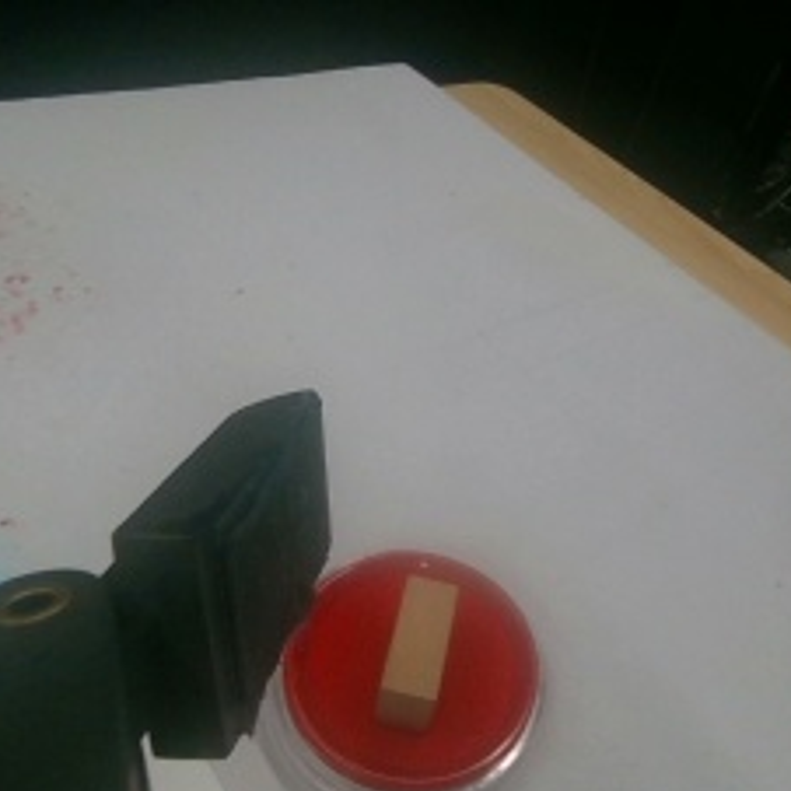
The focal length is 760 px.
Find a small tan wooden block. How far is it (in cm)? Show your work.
Position in the image: (428, 596)
Edges: (402, 727), (430, 583)
Size in the image = sqrt((430 - 402)**2 + (727 - 583)**2) = 147 px
True size ~ 3.9 cm
Depth = focal length * true size / size in the image = 760 * 3.9 / 147 = 20.2 cm
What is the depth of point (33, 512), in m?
0.245
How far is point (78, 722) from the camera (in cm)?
5.3
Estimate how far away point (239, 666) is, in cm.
7.2
